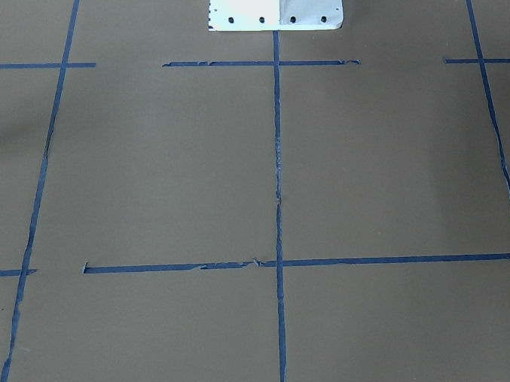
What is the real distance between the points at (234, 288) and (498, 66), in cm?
65.5
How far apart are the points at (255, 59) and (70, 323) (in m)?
0.561
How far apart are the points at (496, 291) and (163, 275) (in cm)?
52.7
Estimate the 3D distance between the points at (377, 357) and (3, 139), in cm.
73.0
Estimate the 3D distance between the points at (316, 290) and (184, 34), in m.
0.565
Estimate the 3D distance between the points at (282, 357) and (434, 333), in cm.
23.4
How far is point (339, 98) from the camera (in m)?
0.971
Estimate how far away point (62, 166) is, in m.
0.886
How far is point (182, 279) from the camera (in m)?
0.815
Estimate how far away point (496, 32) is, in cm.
105.6
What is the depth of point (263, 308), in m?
0.804
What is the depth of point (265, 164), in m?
0.907
